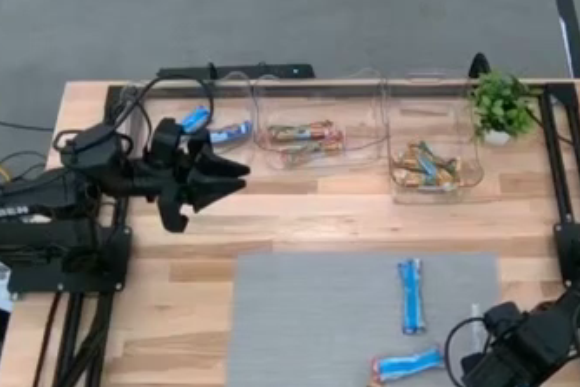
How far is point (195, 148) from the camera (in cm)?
83.7
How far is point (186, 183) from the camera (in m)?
0.741
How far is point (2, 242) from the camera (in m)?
0.829
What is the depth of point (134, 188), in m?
0.778
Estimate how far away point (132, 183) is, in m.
0.773
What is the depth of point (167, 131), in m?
0.744
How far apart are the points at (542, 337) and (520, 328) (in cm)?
2.9
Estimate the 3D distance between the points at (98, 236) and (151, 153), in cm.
27.1
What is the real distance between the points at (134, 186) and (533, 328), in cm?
57.1
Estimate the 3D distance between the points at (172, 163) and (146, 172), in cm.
3.8
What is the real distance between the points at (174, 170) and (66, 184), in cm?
15.5
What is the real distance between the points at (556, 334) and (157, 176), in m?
0.569
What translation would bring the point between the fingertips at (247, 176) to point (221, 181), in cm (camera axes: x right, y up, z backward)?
-3.2, -0.7, 2.6
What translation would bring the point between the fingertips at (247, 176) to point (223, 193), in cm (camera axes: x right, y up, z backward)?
-3.2, -2.4, 1.5
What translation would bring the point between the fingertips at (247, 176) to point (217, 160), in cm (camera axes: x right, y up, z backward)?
-4.5, 2.2, -1.4
